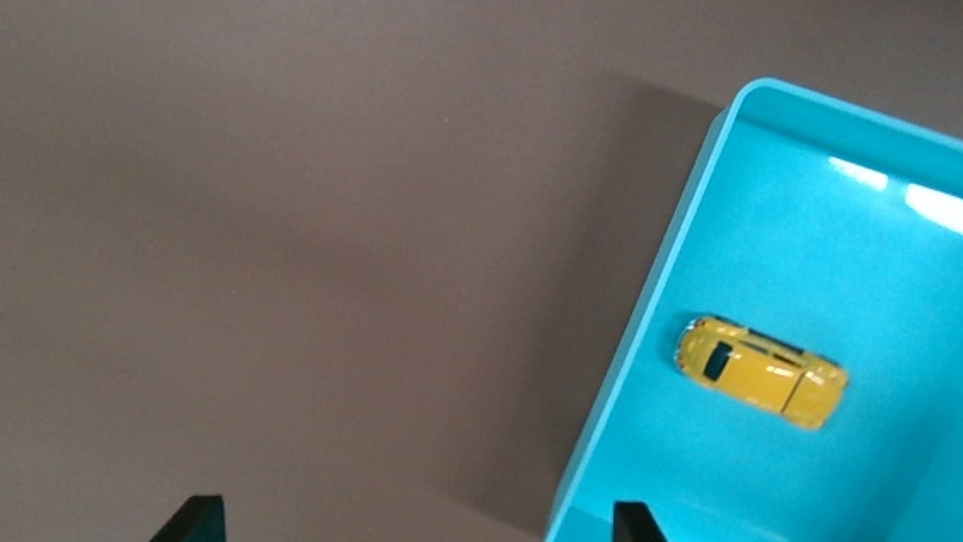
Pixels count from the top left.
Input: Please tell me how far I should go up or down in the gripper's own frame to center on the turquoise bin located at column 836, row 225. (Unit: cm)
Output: up 6.1
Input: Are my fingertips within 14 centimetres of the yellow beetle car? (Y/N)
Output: N
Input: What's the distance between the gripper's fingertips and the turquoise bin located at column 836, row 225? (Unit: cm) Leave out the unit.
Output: 36.4
